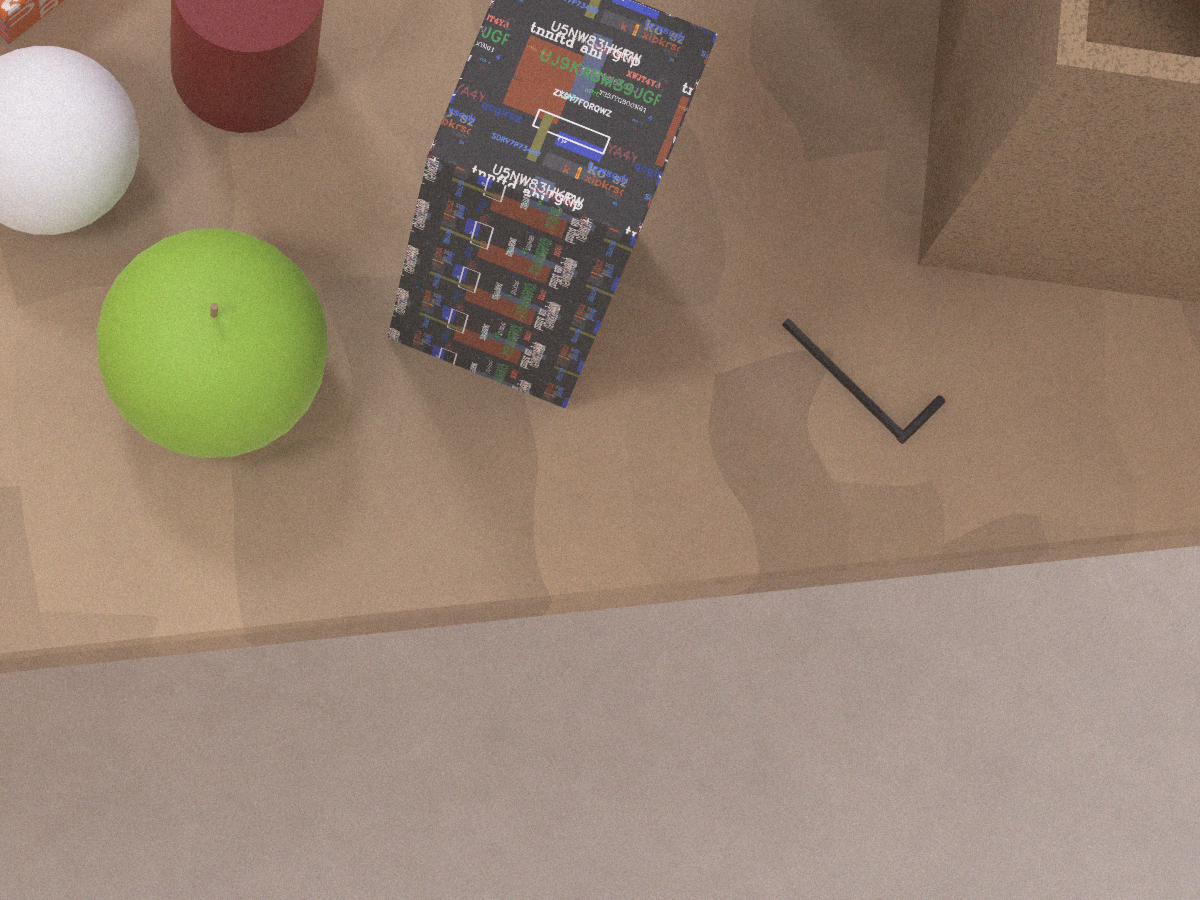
The distance from the camera to the ball at x=62, y=140 is 1.27 metres.
The box at x=543, y=185 appears at a camera distance of 1.14 metres.
The vector from the ball at x=62, y=140 to the hex key at x=860, y=394 has a length of 0.30 metres.
